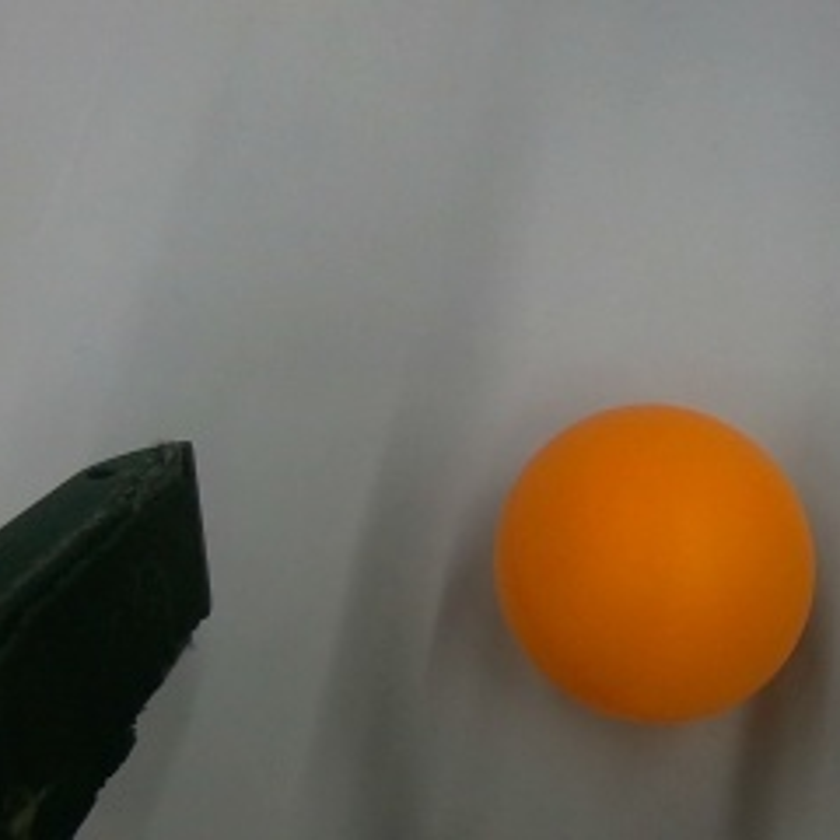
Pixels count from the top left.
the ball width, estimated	3.8 cm
